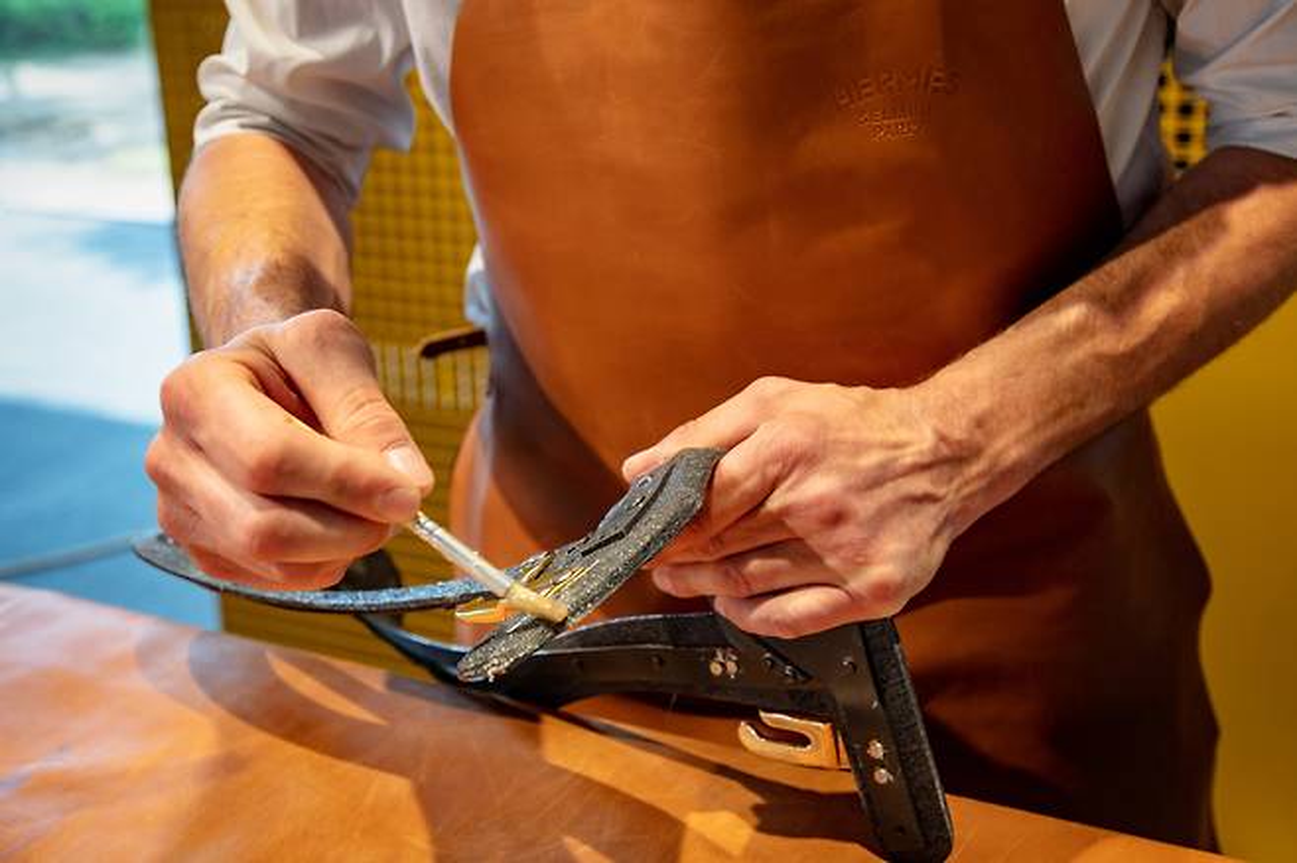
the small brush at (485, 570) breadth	0.3 inches
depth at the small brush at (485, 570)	31.0 inches
